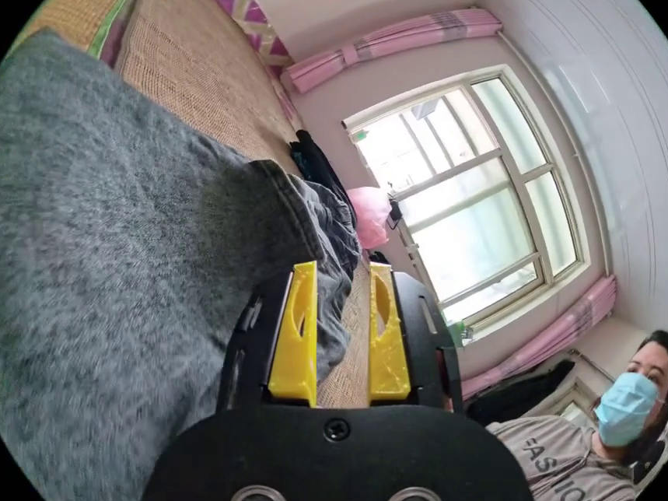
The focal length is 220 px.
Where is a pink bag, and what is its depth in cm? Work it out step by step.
Position in the image: (371, 204)
Edges: (365, 186), (379, 245)
Apparent size = √((379 - 365)² + (245 - 186)²) = 61 px
Real size ≈ 28.6 cm
Depth = focal length × real size / apparent size = 220 × 28.6 / 61 = 103.1 cm
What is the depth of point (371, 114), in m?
1.40
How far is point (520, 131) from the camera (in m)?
1.32
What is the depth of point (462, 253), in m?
1.54
